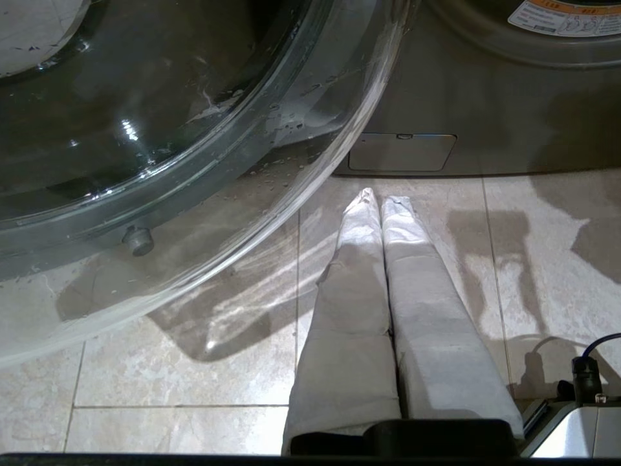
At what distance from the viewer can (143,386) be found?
26.00 inches

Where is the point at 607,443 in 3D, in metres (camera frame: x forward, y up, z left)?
(0.374, -0.200, -0.282)

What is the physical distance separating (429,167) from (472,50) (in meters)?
0.262

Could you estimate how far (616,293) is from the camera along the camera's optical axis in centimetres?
66.7

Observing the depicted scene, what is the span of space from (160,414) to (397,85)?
582 mm

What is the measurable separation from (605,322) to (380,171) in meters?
0.451

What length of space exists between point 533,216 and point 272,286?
18.88 inches

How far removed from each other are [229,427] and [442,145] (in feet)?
1.774

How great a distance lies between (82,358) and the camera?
68.0 cm

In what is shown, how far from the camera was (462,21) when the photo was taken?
0.445 meters

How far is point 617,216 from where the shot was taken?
2.351 feet

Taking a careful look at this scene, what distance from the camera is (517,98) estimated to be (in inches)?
21.52

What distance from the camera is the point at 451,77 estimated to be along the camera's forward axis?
513 mm

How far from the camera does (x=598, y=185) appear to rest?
2.430 ft

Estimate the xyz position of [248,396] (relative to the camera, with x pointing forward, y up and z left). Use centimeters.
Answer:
(64.6, -24.9, 9.4)

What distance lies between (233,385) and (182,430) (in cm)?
9.6

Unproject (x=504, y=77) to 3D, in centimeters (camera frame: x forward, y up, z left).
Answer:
(51.0, 19.5, -24.3)

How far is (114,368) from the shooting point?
672 millimetres
